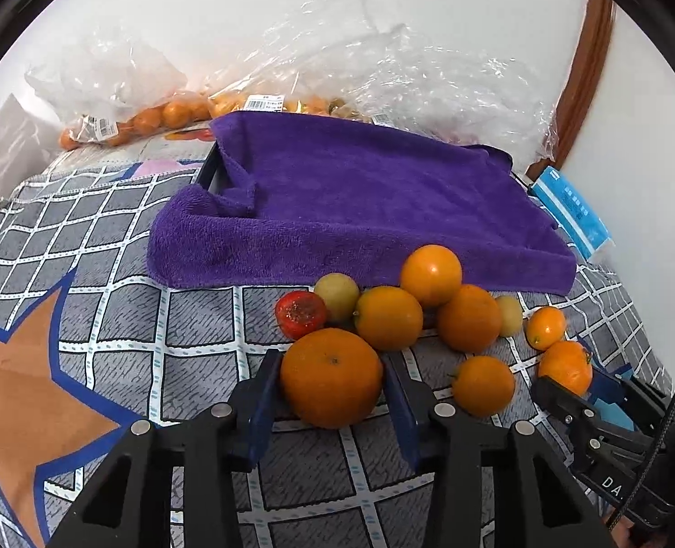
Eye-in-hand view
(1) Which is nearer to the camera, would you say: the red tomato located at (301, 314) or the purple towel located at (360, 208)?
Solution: The red tomato is the nearer one.
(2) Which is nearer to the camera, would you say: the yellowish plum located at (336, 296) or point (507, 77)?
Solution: The yellowish plum located at (336, 296) is the nearer one.
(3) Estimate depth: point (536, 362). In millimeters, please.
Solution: Somewhere near 151mm.
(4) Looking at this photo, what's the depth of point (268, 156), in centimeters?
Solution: Point (268, 156) sits about 24.4cm away.
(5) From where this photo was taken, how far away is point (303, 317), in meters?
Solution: It's roughly 0.123m from the lens.
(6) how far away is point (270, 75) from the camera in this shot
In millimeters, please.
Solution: About 292mm.
